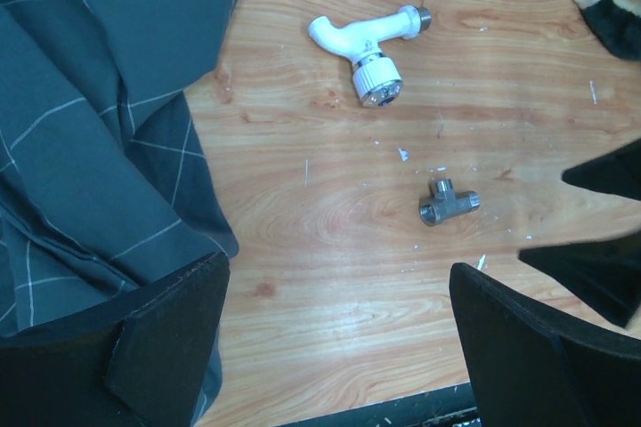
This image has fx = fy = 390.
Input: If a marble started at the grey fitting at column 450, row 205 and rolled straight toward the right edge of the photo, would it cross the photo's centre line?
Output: No
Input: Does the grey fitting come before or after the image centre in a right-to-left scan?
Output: Before
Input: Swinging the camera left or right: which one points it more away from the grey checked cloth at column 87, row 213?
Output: Right
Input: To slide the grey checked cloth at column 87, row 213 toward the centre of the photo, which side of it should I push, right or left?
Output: Left
